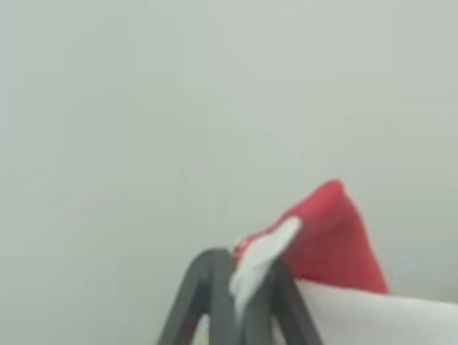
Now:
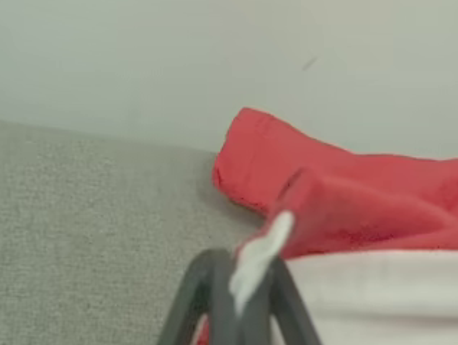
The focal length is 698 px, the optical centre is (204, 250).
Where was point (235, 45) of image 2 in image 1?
[137, 265]
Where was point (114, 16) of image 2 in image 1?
[15, 284]
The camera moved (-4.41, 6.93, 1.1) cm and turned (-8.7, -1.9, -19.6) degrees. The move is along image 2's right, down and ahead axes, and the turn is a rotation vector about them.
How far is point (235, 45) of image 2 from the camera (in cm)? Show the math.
Match in image 1: (137, 265)
Lens distortion: small
Without the rotation = (137, 265) rotated by (8.7, 1.9, 19.6) degrees = (176, 141)
Disparity in y = 141 - 45 = 96 px
Pixels from centre = 141 - 250 = -109 px
Depth = (focal length * move down - pixels from centre * move ahead) / disparity = (698 * 6.93 - (-109) * 1.1) / 96 = (4837.14 - (-119.9)) / 96 = 4957.04 / 96 = 51.6 cm
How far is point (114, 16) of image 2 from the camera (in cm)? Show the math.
Match in image 1: (15, 284)
Lens distortion: small
Without the rotation = (15, 284) rotated by (8.7, 1.9, 19.6) degrees = (55, 118)
Disparity in y = 118 - 16 = 102 px
Pixels from centre = 118 - 250 = -132 px
Depth = (focal length * move down - pixels from centre * move ahead) / disparity = (698 * 6.93 - (-132) * 1.1) / 102 = (4837.14 - (-145.2)) / 102 = 4982.34 / 102 = 48.8 cm
